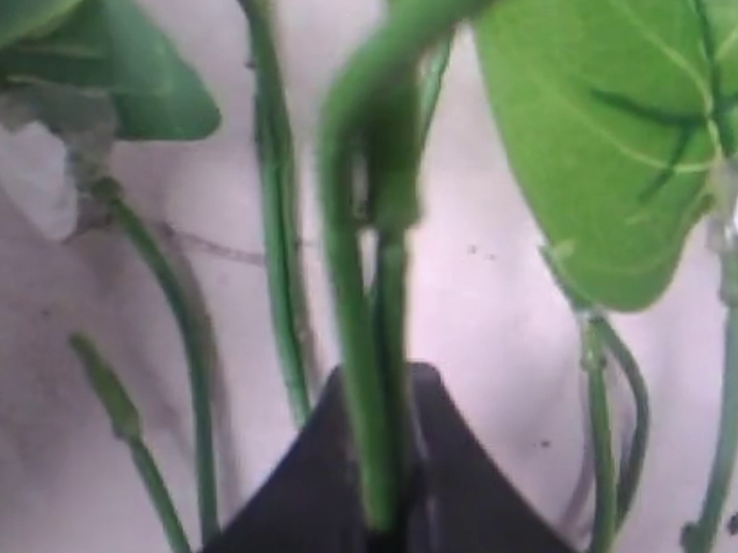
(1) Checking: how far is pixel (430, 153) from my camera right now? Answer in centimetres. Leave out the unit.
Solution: 15.0
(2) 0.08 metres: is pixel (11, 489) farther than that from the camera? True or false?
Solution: True
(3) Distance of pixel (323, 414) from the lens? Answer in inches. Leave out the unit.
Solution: 4.0
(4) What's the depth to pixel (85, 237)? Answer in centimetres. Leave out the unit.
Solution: 13.9
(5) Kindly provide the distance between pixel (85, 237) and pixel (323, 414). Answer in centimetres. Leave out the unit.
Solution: 5.8
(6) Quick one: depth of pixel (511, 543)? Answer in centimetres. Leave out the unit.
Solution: 7.7
